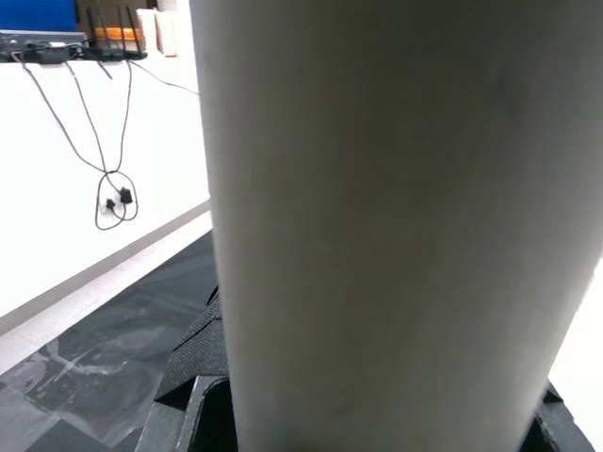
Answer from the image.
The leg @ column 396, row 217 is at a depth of 4.6 cm.
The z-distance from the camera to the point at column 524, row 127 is 4.4 cm.
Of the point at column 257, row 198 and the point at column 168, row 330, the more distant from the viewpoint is the point at column 168, row 330.
